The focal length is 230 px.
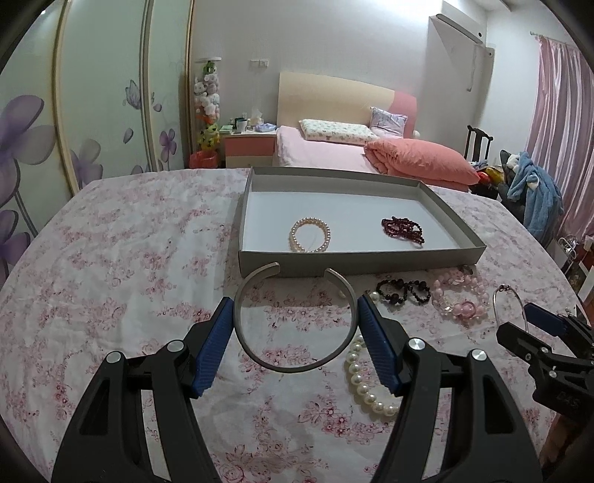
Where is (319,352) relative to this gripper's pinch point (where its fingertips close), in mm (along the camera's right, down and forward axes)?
(18, 53, 36)

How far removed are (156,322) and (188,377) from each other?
0.453 ft

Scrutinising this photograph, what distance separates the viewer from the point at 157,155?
4.408 feet

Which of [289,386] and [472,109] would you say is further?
[472,109]

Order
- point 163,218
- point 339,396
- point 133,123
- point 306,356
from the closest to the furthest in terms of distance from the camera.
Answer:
1. point 339,396
2. point 306,356
3. point 163,218
4. point 133,123

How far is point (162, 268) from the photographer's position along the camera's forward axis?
0.705 ft

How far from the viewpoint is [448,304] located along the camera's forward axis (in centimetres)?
20.0

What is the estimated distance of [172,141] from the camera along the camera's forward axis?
5.153 ft

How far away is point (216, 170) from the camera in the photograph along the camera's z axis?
42.3 centimetres

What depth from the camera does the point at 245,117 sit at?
195.7 centimetres

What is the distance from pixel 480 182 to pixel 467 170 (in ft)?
3.193

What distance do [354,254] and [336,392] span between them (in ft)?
0.405

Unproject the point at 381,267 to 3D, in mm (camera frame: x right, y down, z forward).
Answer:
(90, 27, 231)

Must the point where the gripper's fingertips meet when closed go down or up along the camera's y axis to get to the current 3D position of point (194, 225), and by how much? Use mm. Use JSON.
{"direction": "up", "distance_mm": 56}

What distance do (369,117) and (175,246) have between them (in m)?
2.341

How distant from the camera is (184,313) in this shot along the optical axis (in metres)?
0.179

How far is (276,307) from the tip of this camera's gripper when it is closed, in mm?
73

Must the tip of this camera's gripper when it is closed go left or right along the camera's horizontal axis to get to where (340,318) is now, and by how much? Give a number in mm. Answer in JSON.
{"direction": "right", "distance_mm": 40}

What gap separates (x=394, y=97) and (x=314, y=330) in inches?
99.77

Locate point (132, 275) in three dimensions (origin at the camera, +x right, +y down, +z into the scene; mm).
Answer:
(-178, 36, 202)

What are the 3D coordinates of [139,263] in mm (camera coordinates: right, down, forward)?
(-178, 25, 215)

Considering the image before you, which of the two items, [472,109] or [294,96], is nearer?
[294,96]

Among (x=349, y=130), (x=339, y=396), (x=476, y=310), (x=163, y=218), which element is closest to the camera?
(x=339, y=396)

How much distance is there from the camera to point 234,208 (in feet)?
1.042

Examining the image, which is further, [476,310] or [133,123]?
[133,123]

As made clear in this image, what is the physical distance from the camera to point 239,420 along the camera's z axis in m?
0.117

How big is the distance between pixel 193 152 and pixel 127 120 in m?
1.148
